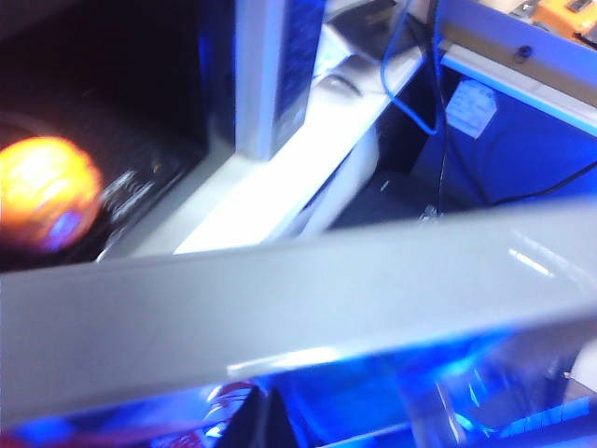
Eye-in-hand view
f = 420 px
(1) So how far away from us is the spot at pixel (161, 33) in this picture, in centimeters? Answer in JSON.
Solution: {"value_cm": 31.0}
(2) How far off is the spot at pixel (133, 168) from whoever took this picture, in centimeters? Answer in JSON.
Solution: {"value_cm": 39.2}
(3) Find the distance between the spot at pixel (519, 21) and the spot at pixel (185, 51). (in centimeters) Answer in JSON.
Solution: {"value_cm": 48.7}
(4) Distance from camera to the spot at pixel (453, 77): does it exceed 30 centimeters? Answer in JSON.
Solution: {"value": true}
